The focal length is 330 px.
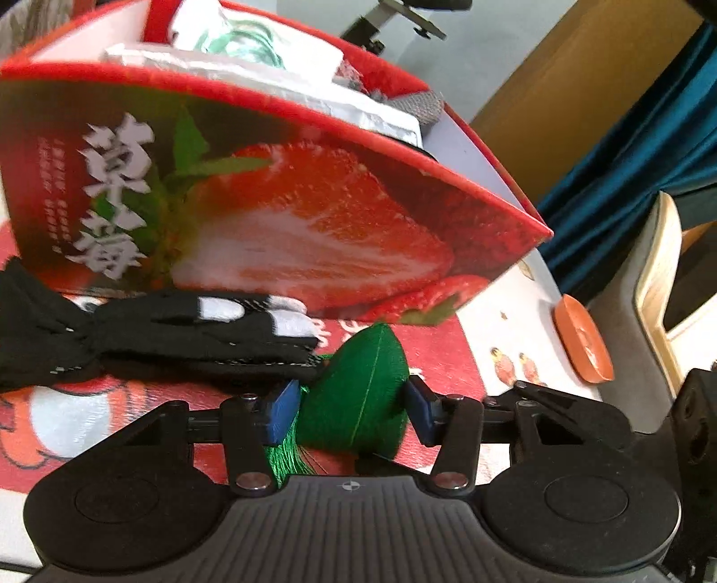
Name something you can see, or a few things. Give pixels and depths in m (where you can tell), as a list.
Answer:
- pale bentwood chair (659,287)
- brown wooden panel (582,76): 0.470 m
- dark teal curtain (628,170)

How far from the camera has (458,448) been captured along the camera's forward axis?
73 mm

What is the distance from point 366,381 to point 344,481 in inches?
3.04

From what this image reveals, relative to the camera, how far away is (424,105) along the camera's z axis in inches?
9.95

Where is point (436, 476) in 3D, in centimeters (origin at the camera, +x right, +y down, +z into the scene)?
(1.8, 3.6, 6.2)

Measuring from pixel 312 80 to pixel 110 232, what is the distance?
0.552 feet

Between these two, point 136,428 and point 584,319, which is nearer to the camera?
point 136,428

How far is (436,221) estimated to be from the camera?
15.4cm

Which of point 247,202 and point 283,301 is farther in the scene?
point 283,301

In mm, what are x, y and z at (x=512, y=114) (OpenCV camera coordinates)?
(339, -398, 567)

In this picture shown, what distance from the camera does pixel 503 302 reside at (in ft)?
1.197

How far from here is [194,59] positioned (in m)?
0.148

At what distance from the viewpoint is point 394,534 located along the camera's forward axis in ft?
0.152

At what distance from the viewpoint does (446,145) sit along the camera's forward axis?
0.907 feet

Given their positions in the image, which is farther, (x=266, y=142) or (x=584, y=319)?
(x=584, y=319)

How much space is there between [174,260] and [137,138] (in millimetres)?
63

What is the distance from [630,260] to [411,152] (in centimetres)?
62.3

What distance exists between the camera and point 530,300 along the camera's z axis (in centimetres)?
41.0
